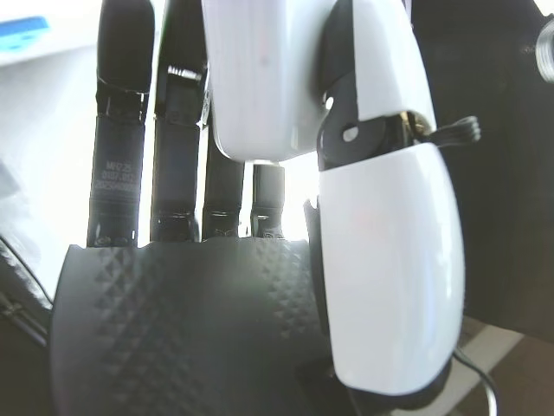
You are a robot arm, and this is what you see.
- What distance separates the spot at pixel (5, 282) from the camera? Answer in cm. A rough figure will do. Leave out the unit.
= 41
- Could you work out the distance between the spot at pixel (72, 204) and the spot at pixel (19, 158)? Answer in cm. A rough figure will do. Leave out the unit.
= 8
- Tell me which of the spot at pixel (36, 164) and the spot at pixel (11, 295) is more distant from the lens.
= spot at pixel (11, 295)
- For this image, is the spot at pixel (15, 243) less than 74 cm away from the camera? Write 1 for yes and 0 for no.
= 1
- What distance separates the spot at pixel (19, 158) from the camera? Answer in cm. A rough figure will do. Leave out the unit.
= 34
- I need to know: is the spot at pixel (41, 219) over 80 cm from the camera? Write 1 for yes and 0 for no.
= 0
